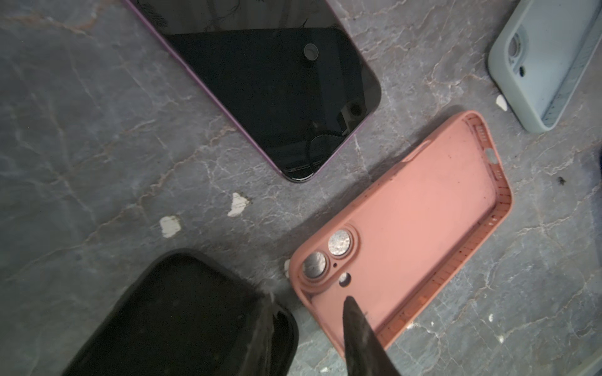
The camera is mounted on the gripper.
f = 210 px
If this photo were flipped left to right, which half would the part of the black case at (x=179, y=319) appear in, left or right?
Right
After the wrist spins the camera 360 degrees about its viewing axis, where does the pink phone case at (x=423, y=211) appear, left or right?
Right
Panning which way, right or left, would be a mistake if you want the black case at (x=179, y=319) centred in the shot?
Right
